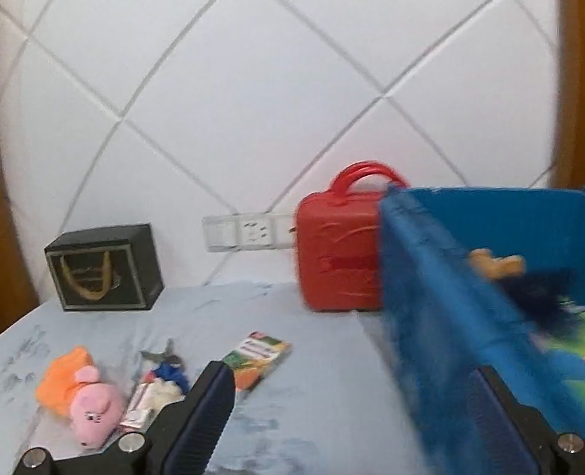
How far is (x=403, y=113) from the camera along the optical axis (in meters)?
0.724

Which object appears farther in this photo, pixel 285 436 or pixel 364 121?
pixel 364 121

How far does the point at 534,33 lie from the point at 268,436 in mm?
964

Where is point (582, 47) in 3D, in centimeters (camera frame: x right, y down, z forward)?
(59.1, -43.3, 52.7)

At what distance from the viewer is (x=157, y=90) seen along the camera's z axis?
28.68 inches

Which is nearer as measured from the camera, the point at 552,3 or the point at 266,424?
the point at 266,424

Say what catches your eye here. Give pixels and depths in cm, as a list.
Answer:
- scissors [161,357]: 62.3 cm
- pink pig plush [94,412]: 43.8 cm

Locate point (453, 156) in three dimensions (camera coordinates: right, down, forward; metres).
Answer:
(0.348, -0.186, 0.748)

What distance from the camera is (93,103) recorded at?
0.739 m

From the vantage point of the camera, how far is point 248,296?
828mm

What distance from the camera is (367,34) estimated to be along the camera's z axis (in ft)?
2.188

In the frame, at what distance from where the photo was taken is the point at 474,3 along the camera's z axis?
2.011 ft

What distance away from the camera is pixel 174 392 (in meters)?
0.511

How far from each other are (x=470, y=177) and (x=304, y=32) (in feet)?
1.590

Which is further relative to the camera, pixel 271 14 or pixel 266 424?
pixel 271 14

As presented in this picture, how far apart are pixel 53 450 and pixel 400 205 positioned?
64.1 cm

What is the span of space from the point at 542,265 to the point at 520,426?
63.3 centimetres

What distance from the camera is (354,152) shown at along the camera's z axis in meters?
0.762
